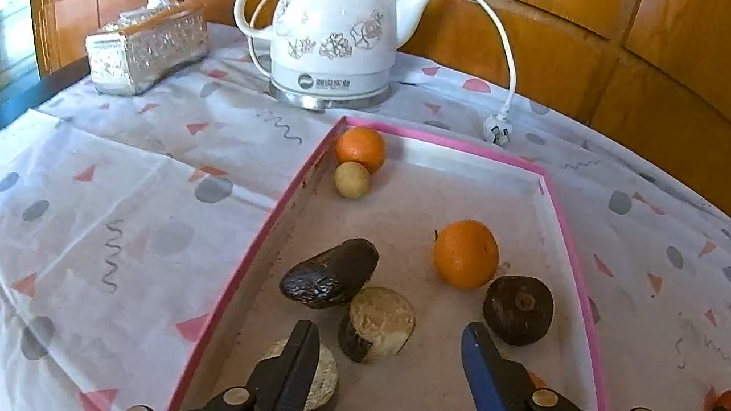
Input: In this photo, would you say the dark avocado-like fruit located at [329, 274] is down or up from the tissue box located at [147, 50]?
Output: down
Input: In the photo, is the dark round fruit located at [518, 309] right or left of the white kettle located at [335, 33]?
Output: right
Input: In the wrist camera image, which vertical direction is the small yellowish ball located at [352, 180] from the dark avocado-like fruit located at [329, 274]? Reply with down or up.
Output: up
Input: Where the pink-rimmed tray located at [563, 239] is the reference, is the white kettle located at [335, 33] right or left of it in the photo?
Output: left
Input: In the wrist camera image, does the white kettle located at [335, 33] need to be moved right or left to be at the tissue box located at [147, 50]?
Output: left
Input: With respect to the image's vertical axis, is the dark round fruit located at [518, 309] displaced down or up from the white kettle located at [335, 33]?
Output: down
